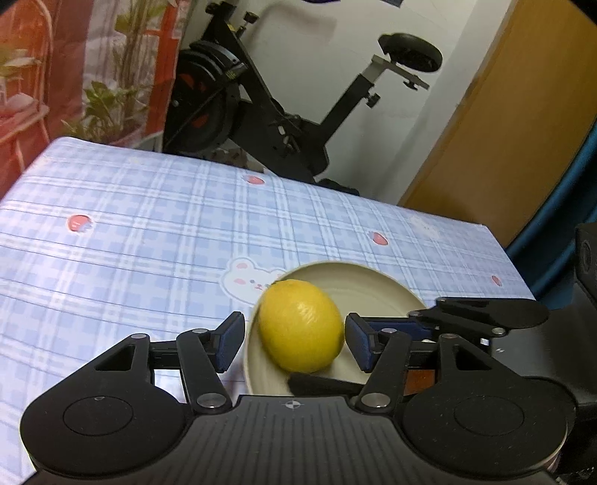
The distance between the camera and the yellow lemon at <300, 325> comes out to 0.15 m.
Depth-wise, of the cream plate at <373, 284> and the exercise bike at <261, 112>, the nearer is the cream plate.
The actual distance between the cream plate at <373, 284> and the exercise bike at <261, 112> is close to 0.86 m.
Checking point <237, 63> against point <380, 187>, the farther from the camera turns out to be point <380, 187>.
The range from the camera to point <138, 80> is 0.61 m.
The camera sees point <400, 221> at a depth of 0.42 m.
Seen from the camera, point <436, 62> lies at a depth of 0.56 m.
